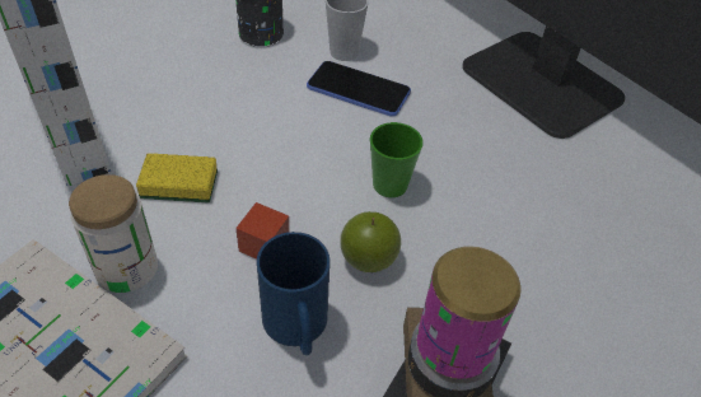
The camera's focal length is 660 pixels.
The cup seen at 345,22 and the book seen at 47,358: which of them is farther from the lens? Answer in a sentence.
The cup is deeper.
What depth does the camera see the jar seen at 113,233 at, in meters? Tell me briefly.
Close to 0.680 m.
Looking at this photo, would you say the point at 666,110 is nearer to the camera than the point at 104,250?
No.
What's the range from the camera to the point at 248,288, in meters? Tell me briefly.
Approximately 0.776 m.
